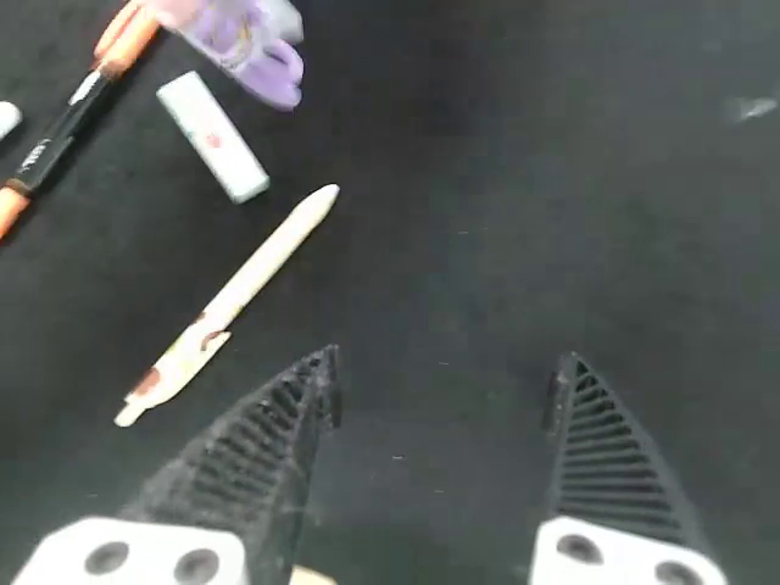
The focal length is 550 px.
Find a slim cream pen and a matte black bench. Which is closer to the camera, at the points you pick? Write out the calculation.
Slim cream pen: pixel (233, 299), depth: about 25.5 cm
Matte black bench: pixel (585, 183), depth: about 30.3 cm
Comparison: 25.5 < 30.3
Answer: slim cream pen
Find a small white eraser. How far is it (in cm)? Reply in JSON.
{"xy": [210, 151], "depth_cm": 25.6}
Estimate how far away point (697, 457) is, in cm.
29.2
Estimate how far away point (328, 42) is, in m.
0.28
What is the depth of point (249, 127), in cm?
26.8
